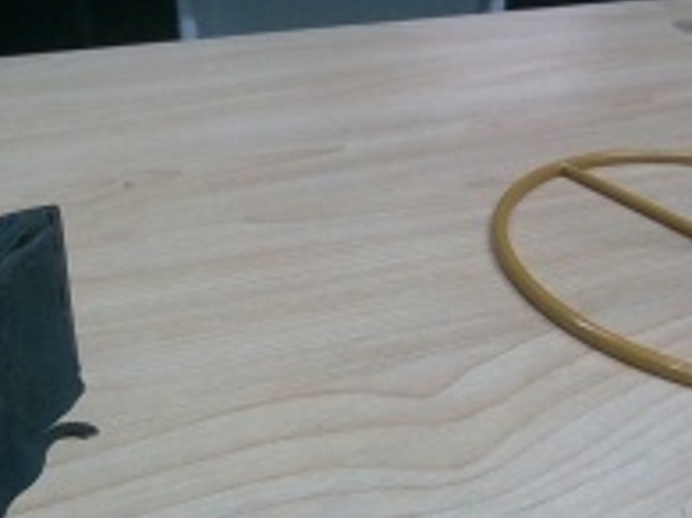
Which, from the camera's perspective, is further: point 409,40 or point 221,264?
point 409,40

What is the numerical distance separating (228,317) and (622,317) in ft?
0.39

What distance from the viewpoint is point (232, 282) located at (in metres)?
0.25

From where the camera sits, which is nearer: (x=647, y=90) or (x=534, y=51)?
(x=647, y=90)

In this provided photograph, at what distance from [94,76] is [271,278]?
24.1 centimetres

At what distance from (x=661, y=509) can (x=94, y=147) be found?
0.28 meters

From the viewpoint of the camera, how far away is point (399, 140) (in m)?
0.35

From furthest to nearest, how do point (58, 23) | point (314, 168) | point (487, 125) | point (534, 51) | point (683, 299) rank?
point (58, 23) → point (534, 51) → point (487, 125) → point (314, 168) → point (683, 299)

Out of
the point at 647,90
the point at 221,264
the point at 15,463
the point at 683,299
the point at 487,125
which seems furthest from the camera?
the point at 647,90

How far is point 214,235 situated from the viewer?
27.8 cm

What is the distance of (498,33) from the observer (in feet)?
1.69

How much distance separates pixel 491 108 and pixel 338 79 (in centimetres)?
8.9

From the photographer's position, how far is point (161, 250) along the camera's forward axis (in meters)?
0.27

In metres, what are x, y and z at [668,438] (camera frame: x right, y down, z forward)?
(0.080, 0.044, 0.190)

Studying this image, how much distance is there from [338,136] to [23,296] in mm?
283

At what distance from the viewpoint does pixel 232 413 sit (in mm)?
200

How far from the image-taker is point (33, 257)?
8.3 cm

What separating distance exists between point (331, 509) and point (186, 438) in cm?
4.2

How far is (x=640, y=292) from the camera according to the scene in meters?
0.24

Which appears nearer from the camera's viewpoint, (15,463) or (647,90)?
(15,463)

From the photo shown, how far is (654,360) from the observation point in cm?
21.1

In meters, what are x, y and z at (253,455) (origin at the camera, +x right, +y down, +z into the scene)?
(-0.022, 0.047, 0.187)

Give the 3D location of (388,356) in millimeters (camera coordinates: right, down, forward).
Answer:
(12, 27, 219)
